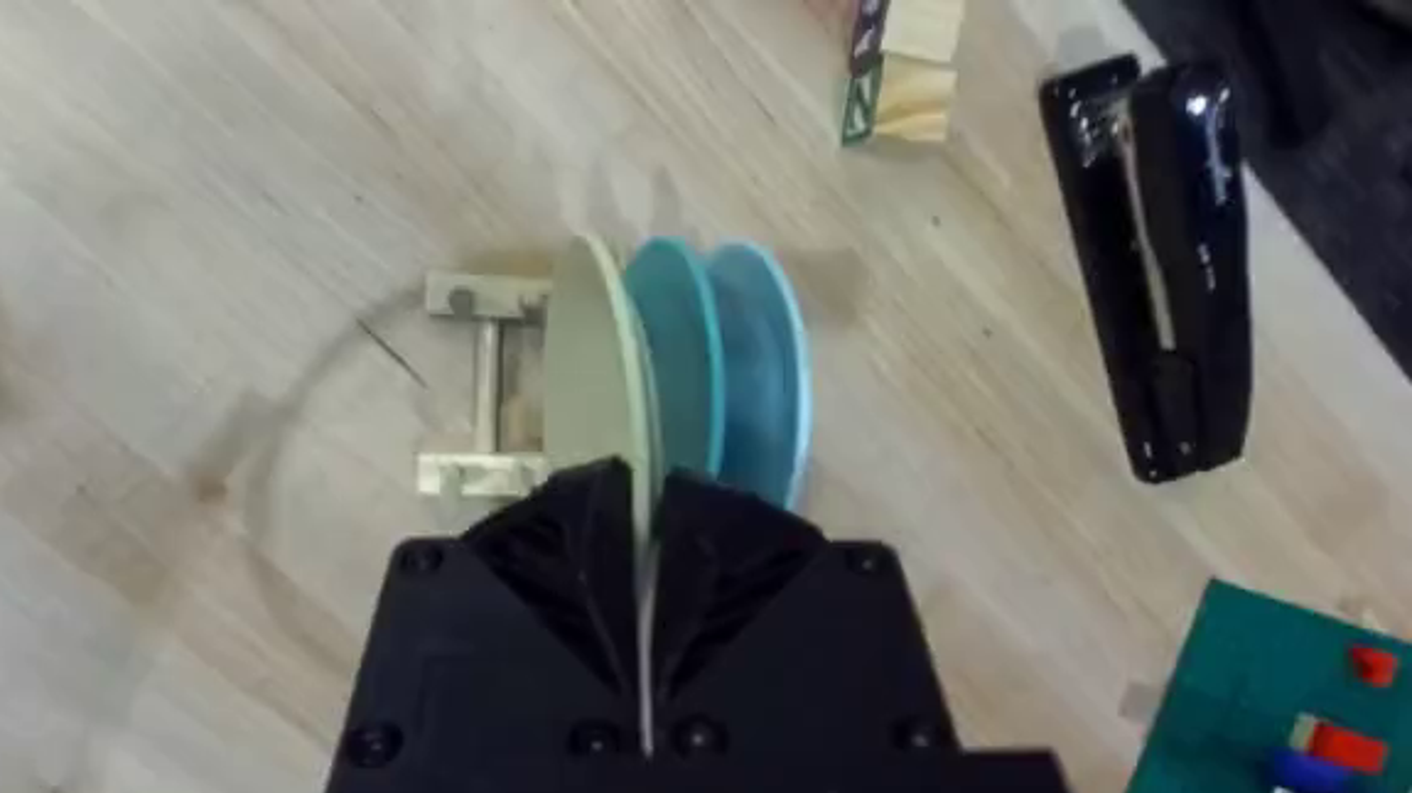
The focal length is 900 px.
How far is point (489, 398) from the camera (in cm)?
34.6
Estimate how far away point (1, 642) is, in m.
0.331
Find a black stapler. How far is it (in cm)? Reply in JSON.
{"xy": [1143, 131], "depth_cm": 33.9}
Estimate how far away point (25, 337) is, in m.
0.319
